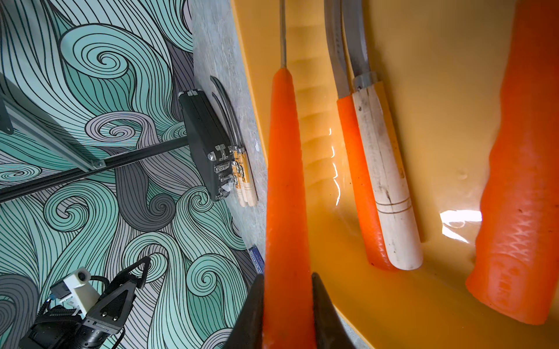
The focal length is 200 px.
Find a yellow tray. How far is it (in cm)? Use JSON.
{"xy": [439, 51], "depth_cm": 10.8}
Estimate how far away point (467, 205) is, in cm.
11.8
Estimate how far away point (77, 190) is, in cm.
68.0
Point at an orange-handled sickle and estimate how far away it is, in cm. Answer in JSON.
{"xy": [369, 223], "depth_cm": 16.4}
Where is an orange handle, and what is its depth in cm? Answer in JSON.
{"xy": [513, 278], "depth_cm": 9.9}
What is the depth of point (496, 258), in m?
0.103
